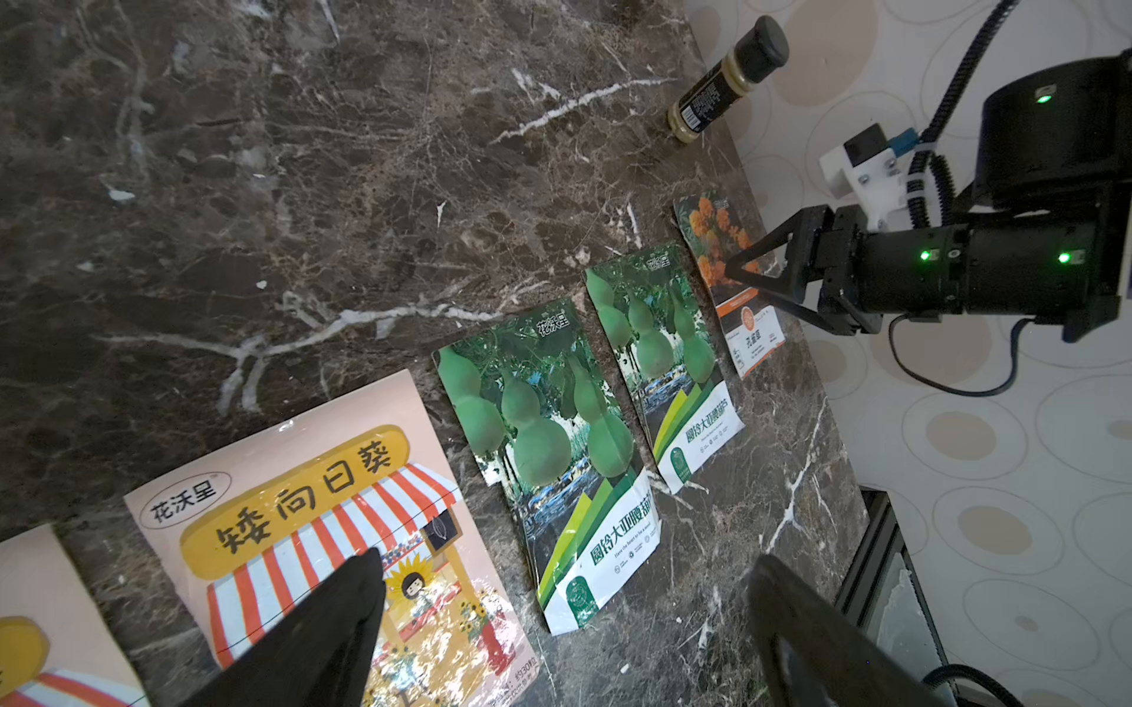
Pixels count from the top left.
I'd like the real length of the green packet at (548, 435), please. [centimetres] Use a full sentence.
The span of the green packet at (548, 435) along its longest direction is 17.4 centimeters.
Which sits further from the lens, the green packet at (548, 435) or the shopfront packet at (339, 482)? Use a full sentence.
As for the shopfront packet at (339, 482) and the green packet at (548, 435), the farther away is the green packet.
